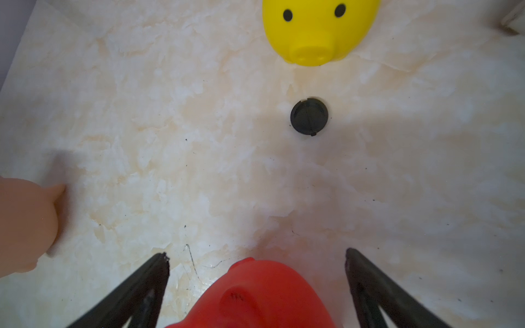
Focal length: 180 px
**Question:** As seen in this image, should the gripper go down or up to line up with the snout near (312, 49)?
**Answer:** up

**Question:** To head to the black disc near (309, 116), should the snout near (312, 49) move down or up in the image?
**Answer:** down

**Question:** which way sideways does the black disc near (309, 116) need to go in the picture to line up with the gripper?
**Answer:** left

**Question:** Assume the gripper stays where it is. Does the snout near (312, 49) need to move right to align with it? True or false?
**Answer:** false

